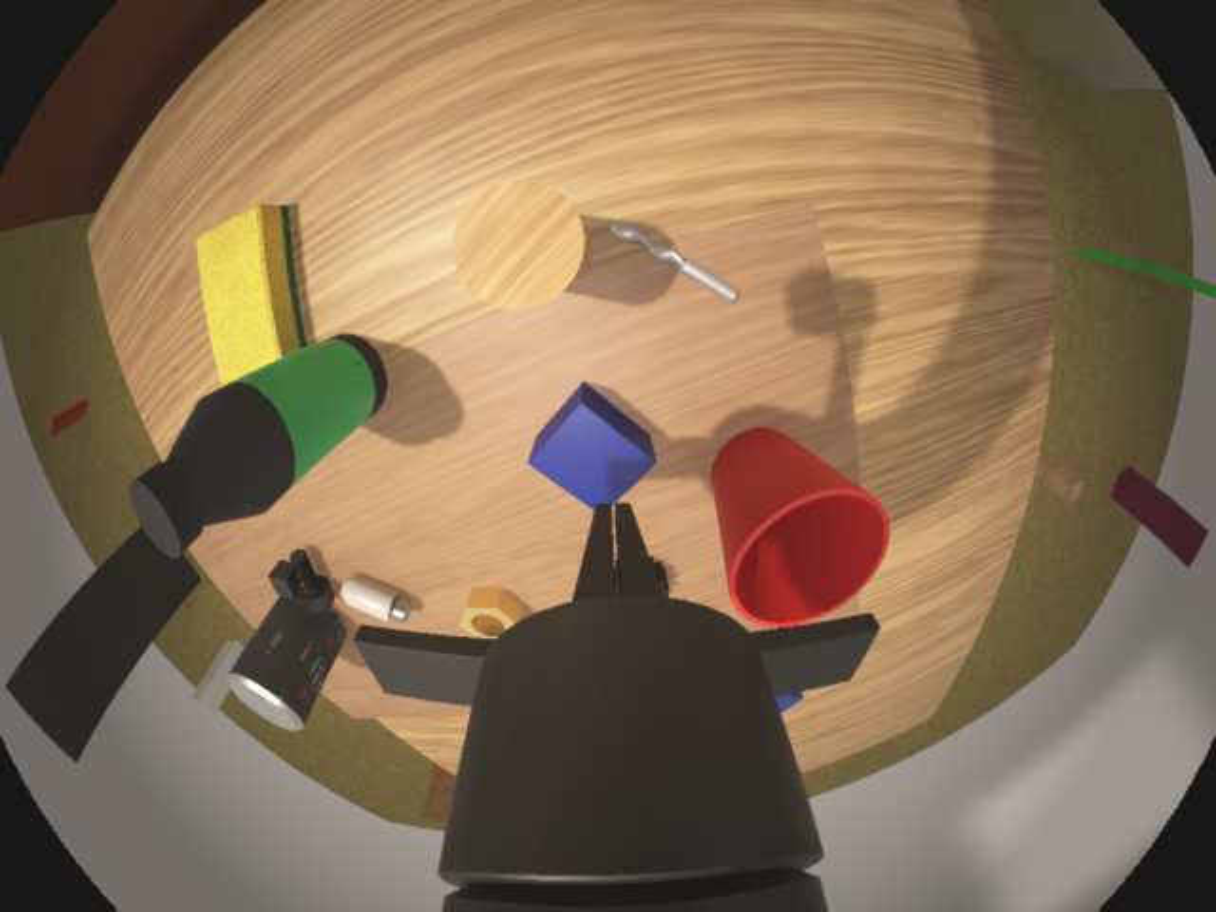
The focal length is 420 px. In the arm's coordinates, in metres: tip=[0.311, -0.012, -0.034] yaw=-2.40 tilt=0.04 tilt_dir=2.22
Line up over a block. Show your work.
Block: at (591, 449)
Going straight down, the gripper lands at: (610, 443)
Gap right in the picture ≈ -0.008 m
Gap up in the picture ≈ -0.003 m
Picture right, in the arm's axes = (cos(yaw), sin(yaw)) = (cos(-2.40), sin(-2.40)) = (-0.737, -0.675)
Picture up, in the arm's axes = (-sin(yaw), cos(yaw)) = (0.675, -0.737)
Move = gap right * picture right + gap up * picture up = -0.008 * (-0.737, -0.675) + (-0.003) * (0.675, -0.737) = (0.004, 0.008) m
Target = tip + move = (0.311, -0.012) + (0.004, 0.008) = (0.315, -0.004) m
Length of the move = sqrt(0.004^2 + 0.008^2) = 0.009 m
Lined up before moving (within 0.02 m)? 0.009 < 0.02, so yes
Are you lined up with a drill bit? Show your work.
Drill bit: at (673, 259)
Going straight down, the gripper lands at: (610, 443)
Gap right in the picture ≈ 0.030 m
Gap up in the picture ≈ 0.082 m
Picture right, in the arm's axes = (cos(yaw), sin(yaw)) = (cos(-2.40), sin(-2.40)) = (-0.737, -0.675)
Picture up, in the arm's axes = (-sin(yaw), cos(yaw)) = (0.675, -0.737)
Move = gap right * picture right + gap up * picture up = 0.030 * (-0.737, -0.675) + 0.082 * (0.675, -0.737) = (0.033, -0.081) m
Target = tip + move = (0.311, -0.012) + (0.033, -0.081) = (0.344, -0.093) m
Length of the move = sqrt(0.033^2 + (-0.081)^2) = 0.087 m
Lined up (within 0.02 m)? 0.087 >= 0.02, so no
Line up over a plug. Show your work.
Plug: at (375, 599)
Going straight down, the gripper lands at: (610, 443)
Gap right in the picture ≈ -0.171 m
Gap up in the picture ≈ -0.129 m
Picture right, in the arm's axes = (cos(yaw), sin(yaw)) = (cos(-2.40), sin(-2.40)) = (-0.737, -0.675)
Picture up, in the arm's axes = (-sin(yaw), cos(yaw)) = (0.675, -0.737)
Move = gap right * picture right + gap up * picture up = -0.171 * (-0.737, -0.675) + (-0.129) * (0.675, -0.737) = (0.039, 0.210) m
Target = tip + move = (0.311, -0.012) + (0.039, 0.210) = (0.350, 0.198) m
Length of the move = sqrt(0.039^2 + 0.210^2) = 0.214 m
Lined up before moving (within 0.02 m)? 0.214 >= 0.02, so no
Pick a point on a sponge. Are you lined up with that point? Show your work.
Sponge: at (249, 291)
Going straight down, the gripper lands at: (610, 443)
Gap right in the picture ≈ -0.193 m
Gap up in the picture ≈ 0.091 m
Picture right, in the arm's axes = (cos(yaw), sin(yaw)) = (cos(-2.40), sin(-2.40)) = (-0.737, -0.675)
Picture up, in the arm's axes = (-sin(yaw), cos(yaw)) = (0.675, -0.737)
Move = gap right * picture right + gap up * picture up = -0.193 * (-0.737, -0.675) + 0.091 * (0.675, -0.737) = (0.204, 0.063) m
Target = tip + move = (0.311, -0.012) + (0.204, 0.063) = (0.515, 0.051) m
Length of the move = sqrt(0.204^2 + 0.063^2) = 0.214 m
Lined up (within 0.02 m)? 0.214 >= 0.02, so no
